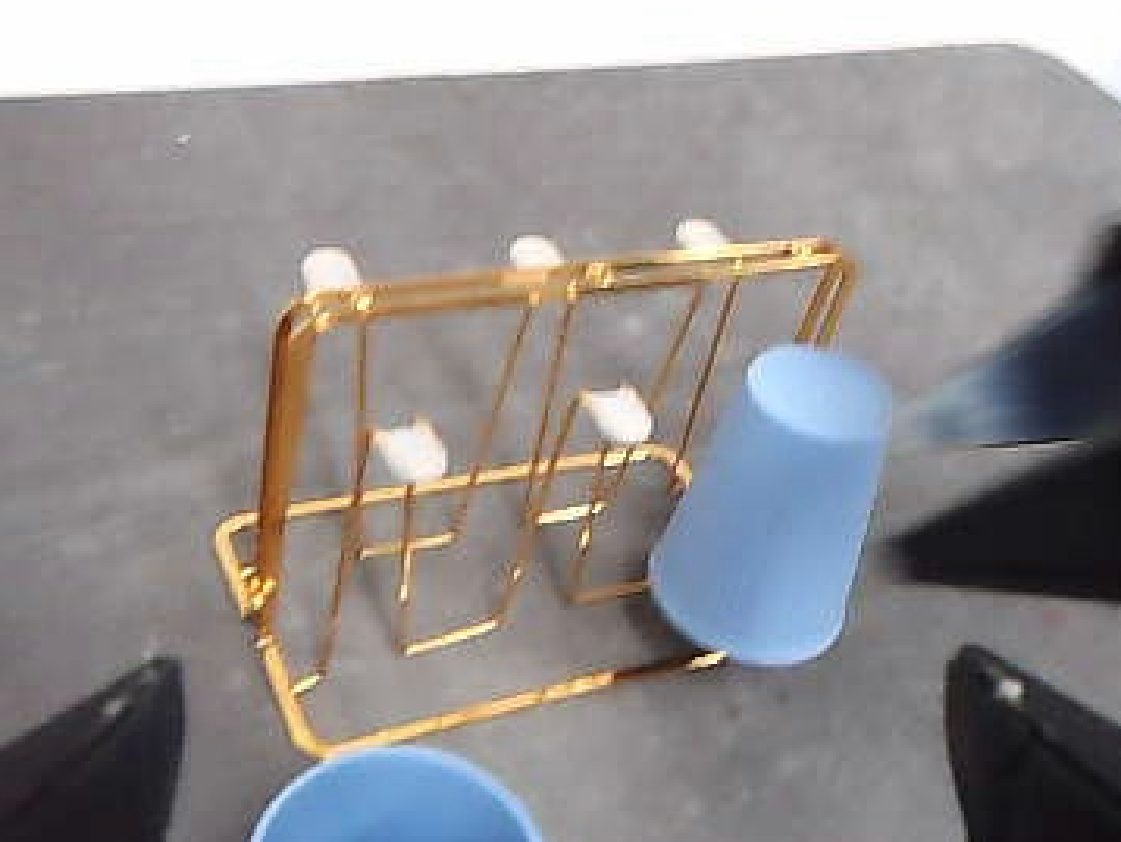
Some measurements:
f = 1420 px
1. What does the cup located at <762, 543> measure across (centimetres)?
6.7 centimetres
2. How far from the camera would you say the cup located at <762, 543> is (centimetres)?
53.9 centimetres
